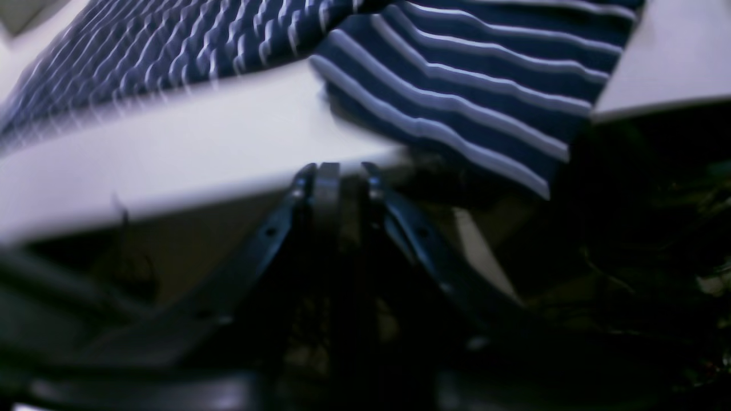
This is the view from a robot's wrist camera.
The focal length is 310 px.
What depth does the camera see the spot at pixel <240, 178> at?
19.0 cm
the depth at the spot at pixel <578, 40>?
18.7 cm
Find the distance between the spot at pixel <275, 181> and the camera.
18.4 cm
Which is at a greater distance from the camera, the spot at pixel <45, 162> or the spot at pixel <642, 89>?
The spot at pixel <45, 162>
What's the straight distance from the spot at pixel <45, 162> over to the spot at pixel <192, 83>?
12.5 cm
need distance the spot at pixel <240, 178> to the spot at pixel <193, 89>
11.4 cm
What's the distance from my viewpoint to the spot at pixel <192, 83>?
25.3 cm
